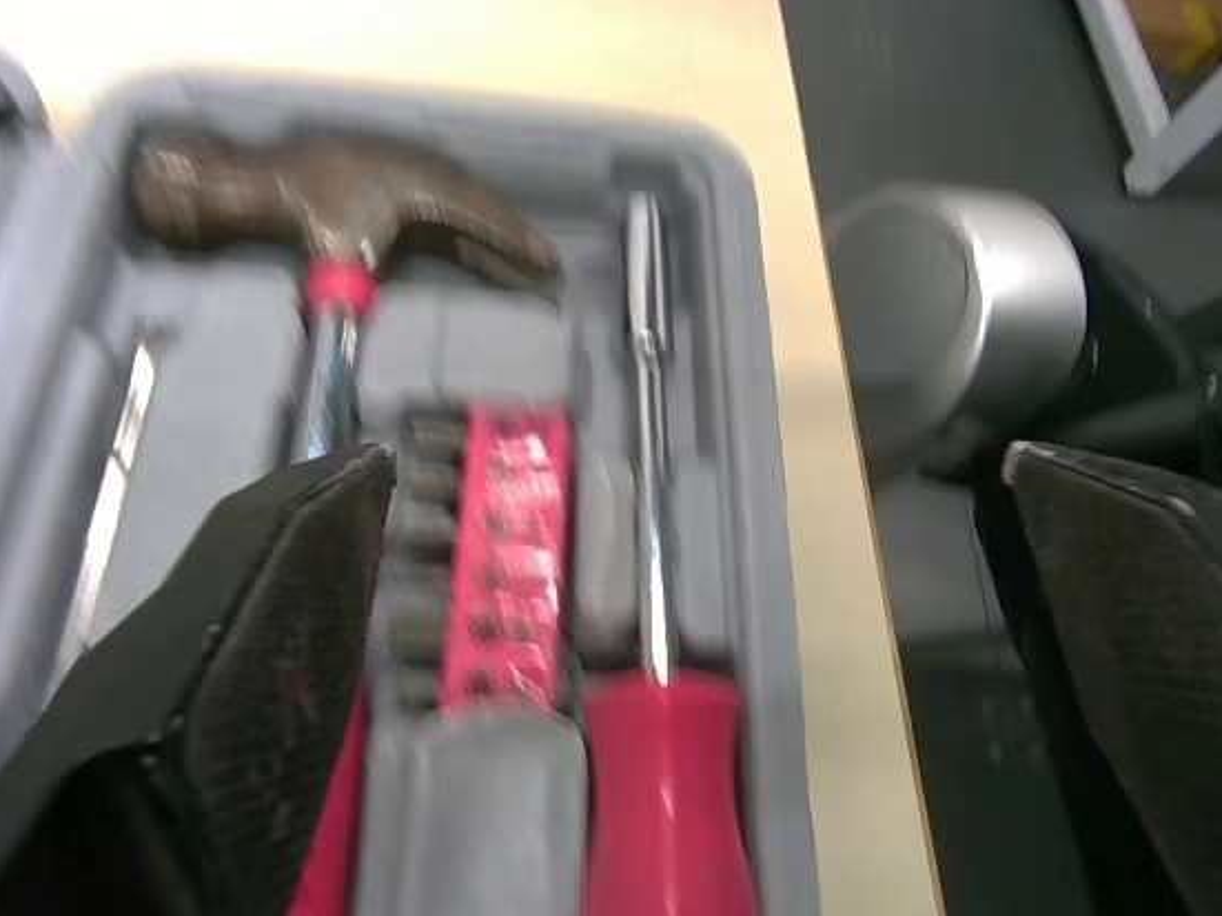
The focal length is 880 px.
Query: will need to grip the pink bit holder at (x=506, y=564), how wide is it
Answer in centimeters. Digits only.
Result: 1.7
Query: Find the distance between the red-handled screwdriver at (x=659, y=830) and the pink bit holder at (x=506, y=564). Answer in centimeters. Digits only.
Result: 4.2
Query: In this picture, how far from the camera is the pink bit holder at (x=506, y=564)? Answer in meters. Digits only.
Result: 0.129
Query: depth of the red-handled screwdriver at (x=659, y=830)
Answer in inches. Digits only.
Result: 4.4
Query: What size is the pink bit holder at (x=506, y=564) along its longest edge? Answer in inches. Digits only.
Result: 1.7
